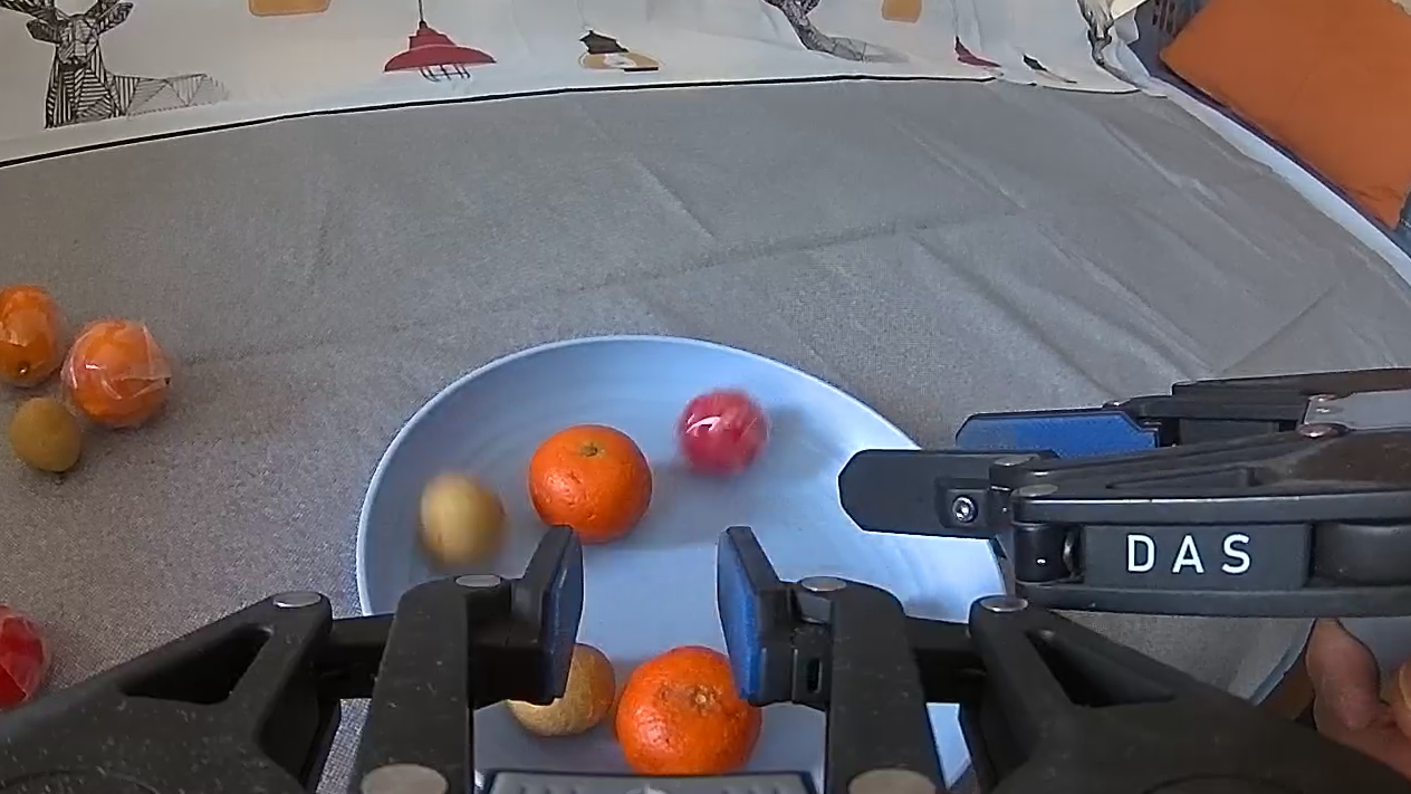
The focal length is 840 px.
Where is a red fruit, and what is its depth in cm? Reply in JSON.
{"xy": [722, 429], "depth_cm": 27.9}
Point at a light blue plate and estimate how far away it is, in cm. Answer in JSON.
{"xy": [649, 585], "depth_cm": 25.1}
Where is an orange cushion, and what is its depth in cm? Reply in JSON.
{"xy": [1299, 46], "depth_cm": 104.3}
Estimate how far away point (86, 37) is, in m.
0.422
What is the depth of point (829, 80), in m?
0.671
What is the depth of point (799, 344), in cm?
37.3
